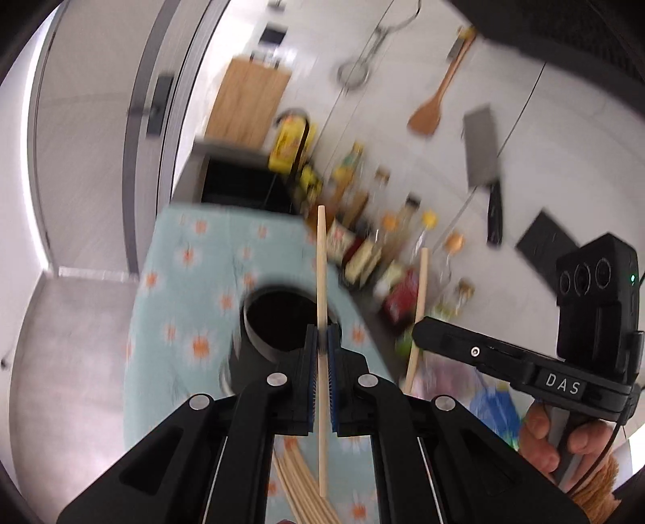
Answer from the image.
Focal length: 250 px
**Question:** If you measured straight from the pale wooden chopstick located at (321,262) to point (398,413) with a ruler, what would you get?
**Answer:** About 85 millimeters

**Question:** If you measured straight from the black cylindrical holder located at (250,343) to the dark sink located at (242,181) with a ruler, what would you get?
**Answer:** About 908 millimeters

**Question:** If you measured straight from the strainer located at (355,73) to point (343,125) with a ruler, what would you get?
**Answer:** About 226 millimeters

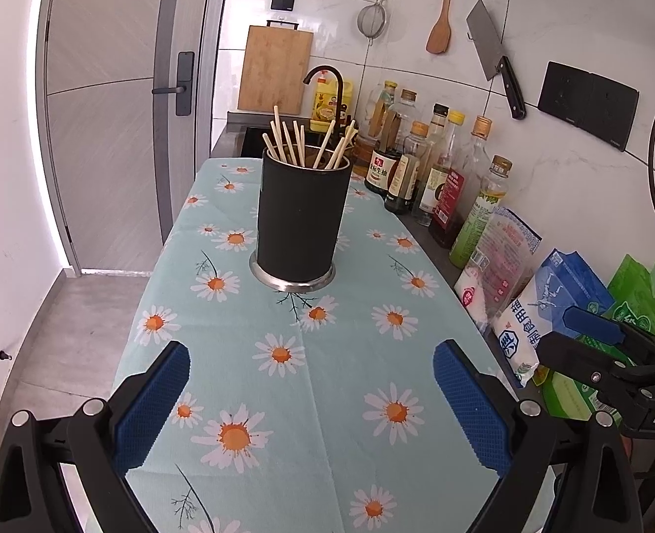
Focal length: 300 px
**Question:** If you measured straight from point (446,456) to the sink tap located at (340,95) with a ruler, what would you get?
**Answer:** About 1103 millimeters

**Question:** If you measured straight from point (85,293) to the black cylindrical holder located at (300,220) with a ruler, what would you get?
**Answer:** About 1633 millimeters

**Question:** If you measured straight from point (561,384) to the daisy-print tablecloth located at (312,398) with a ruler, what would you get?
**Answer:** About 314 millimeters

